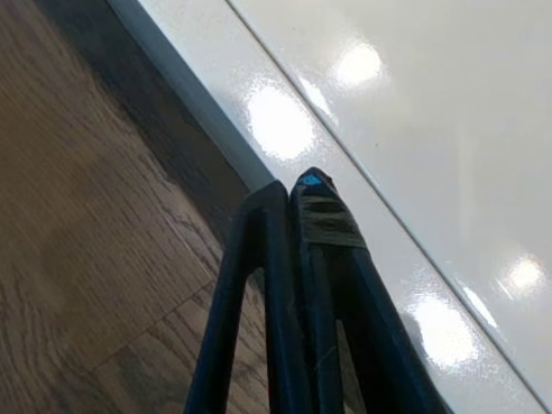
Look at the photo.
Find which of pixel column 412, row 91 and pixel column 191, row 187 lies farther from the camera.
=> Pixel column 191, row 187
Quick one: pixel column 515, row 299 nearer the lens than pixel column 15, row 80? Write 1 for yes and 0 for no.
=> 1
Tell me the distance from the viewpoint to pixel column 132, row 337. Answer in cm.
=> 58 centimetres
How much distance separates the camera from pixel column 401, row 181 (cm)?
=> 17 centimetres
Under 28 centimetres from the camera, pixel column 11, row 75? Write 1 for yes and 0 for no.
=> 0
